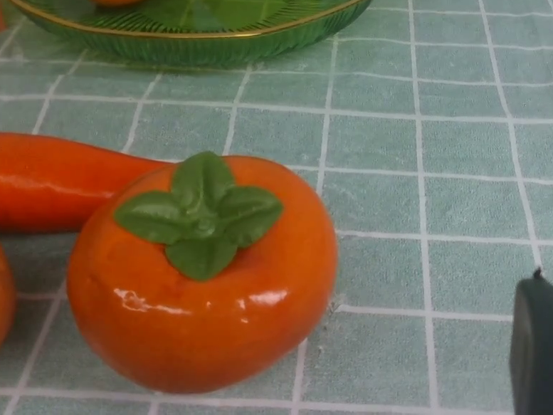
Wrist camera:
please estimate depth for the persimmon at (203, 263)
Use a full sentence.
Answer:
Relative to the camera, the persimmon at (203, 263) sits at a depth of 8 inches.
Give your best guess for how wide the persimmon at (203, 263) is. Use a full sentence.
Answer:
For the persimmon at (203, 263), the width is 3 inches.
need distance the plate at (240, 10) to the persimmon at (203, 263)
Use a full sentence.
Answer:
A string stretched from the plate at (240, 10) to the persimmon at (203, 263) would measure 10 inches.
